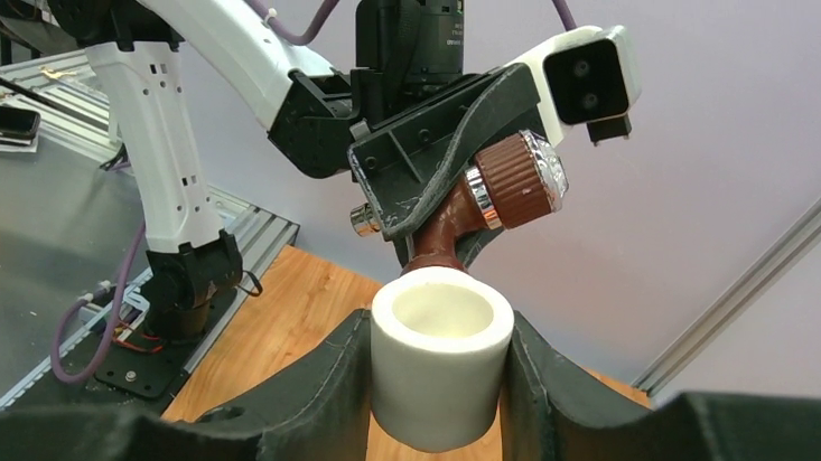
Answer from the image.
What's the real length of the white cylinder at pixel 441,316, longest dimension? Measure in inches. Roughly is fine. 2 inches
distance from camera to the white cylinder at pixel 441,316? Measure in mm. 127 millimeters
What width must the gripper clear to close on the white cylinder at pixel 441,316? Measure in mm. 31 millimeters
